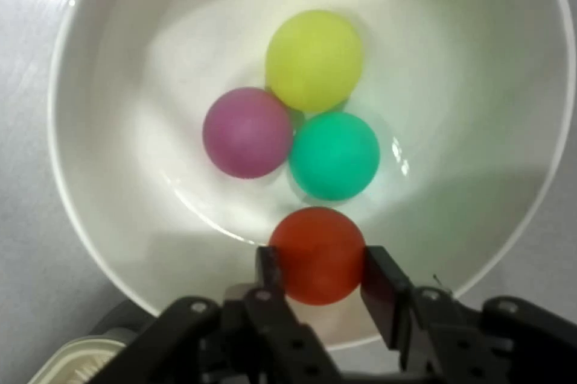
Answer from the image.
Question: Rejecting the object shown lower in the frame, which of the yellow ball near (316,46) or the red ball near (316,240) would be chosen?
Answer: The yellow ball

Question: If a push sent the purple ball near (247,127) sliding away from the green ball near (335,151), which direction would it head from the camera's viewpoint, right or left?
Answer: Left

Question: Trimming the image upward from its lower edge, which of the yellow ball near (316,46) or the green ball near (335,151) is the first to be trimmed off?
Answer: The green ball

